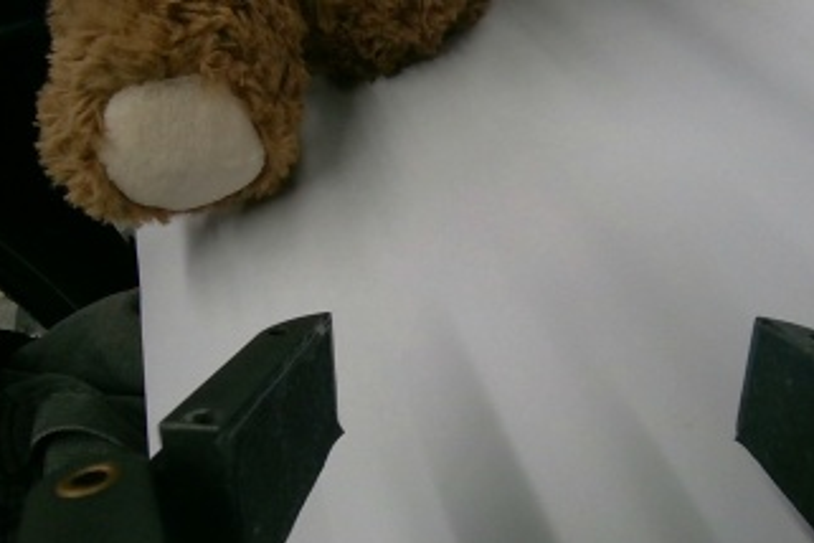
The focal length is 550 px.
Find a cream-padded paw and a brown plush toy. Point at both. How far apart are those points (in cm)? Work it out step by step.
Cream-padded paw: at (181, 153), depth ≈ 17.2 cm
Brown plush toy: at (173, 100), depth ≈ 16.6 cm
Offset across the image ≈ 1.5 cm
Depth offset = 17.2 - 16.6 = 0.6 cm
Straight-line distance = √(offset across the image² + depth offset²) = √(1.5² + 0.6²) = 1.6 cm
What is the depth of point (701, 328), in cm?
14.1
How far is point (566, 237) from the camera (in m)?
0.169
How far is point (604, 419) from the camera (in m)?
0.135
